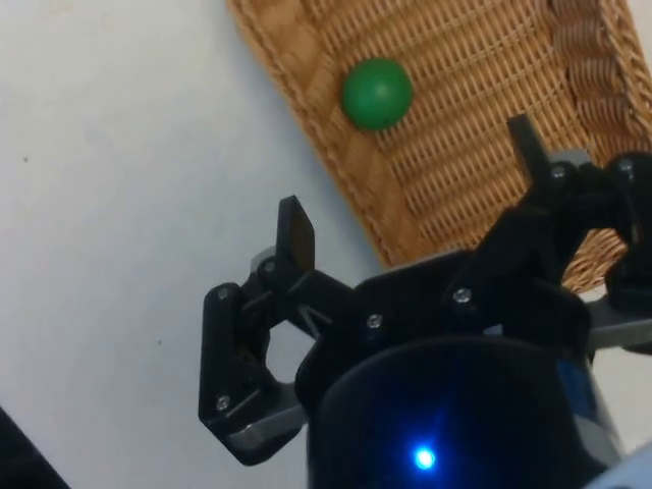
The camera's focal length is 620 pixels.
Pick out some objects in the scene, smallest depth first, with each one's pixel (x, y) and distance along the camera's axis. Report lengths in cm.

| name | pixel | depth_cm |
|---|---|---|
| green ball | [377, 92] | 37.7 |
| brown wicker basket | [437, 180] | 43.9 |

